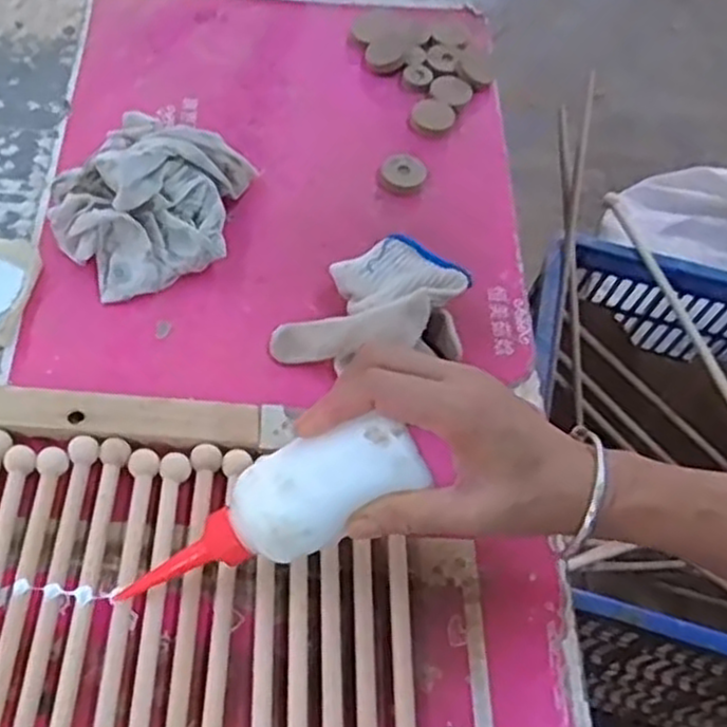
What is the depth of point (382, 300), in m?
0.505
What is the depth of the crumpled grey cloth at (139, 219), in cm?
55.2
